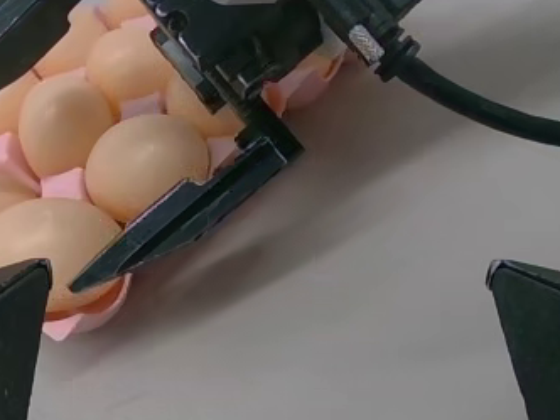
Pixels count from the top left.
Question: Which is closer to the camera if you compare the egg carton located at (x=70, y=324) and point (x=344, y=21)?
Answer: point (x=344, y=21)

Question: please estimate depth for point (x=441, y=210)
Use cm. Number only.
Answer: 25.1

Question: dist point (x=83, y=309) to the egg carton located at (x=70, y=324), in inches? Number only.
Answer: 0.3

